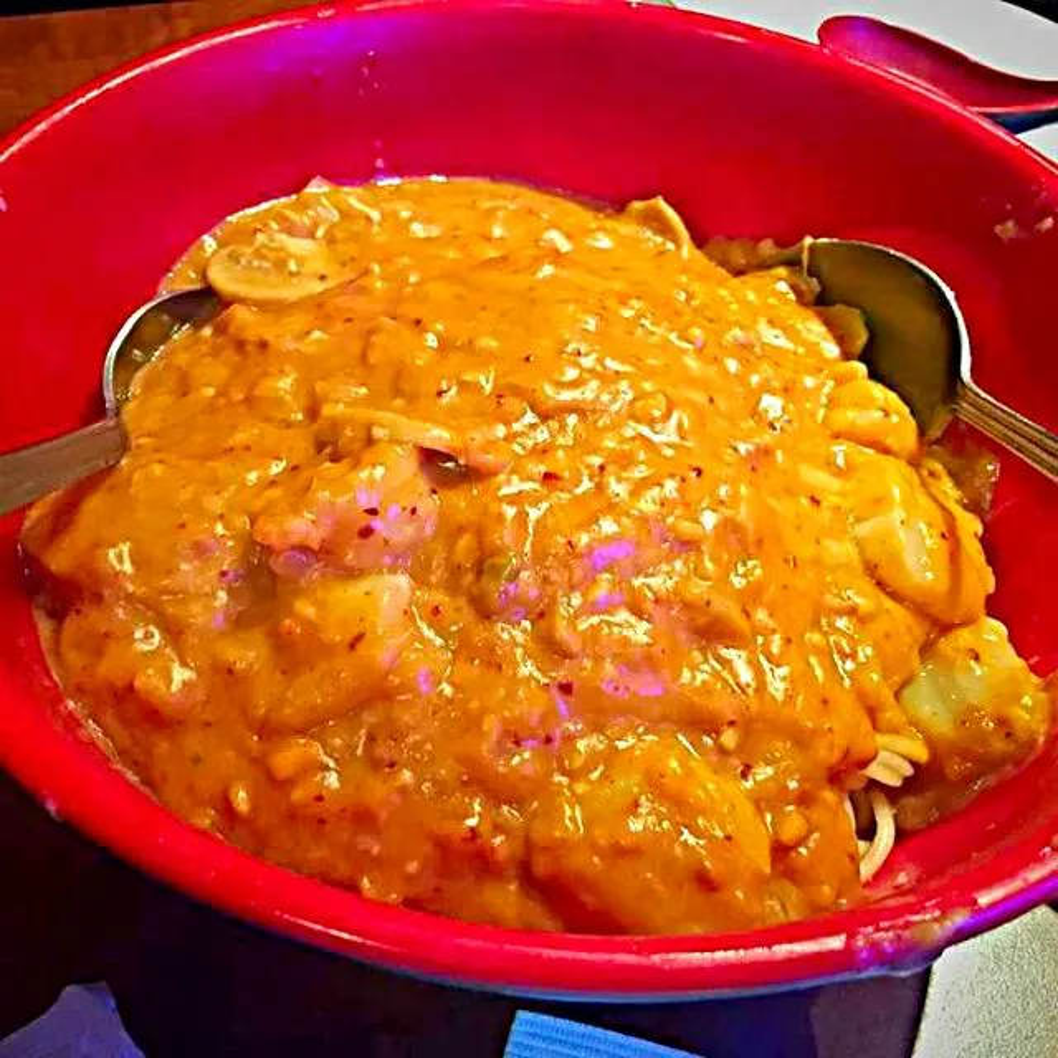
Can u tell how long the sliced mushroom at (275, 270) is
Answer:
about 3.9 cm
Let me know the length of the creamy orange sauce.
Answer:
about 23.3 cm
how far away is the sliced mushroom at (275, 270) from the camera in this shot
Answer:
about 54.4 cm
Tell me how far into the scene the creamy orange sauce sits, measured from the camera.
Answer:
about 45.0 cm
